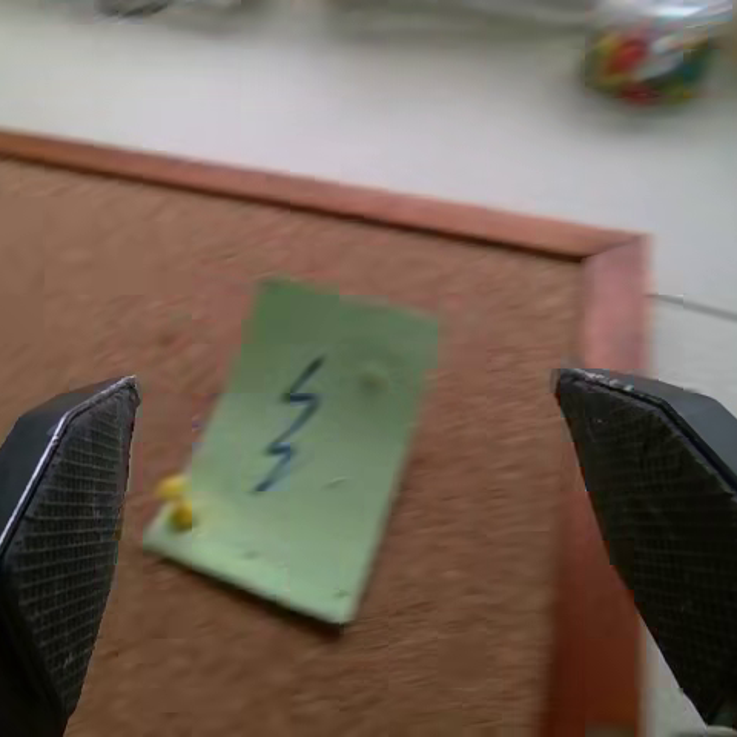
<question>If something is placed just left of the green note at (298, 456) in the picture, is it on the side of the green note at (298, 456) that faces the yellow pushpin at (172, 490)?
a) no
b) yes</question>
<answer>b</answer>
<question>To tow the green note at (298, 456) farther from the yellow pushpin at (172, 490), which way should the robot drag it, left or right?
a) right
b) left</question>
<answer>a</answer>
